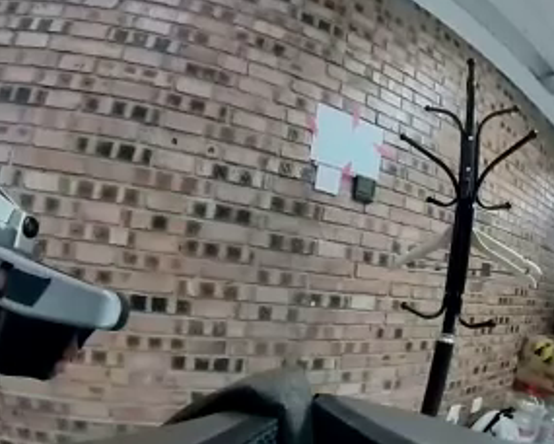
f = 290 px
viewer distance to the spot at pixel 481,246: 70cm.
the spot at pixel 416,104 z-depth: 119cm.
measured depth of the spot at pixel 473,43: 138cm.
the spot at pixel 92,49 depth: 80cm.
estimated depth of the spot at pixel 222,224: 91cm.
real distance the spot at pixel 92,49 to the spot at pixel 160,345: 94cm.
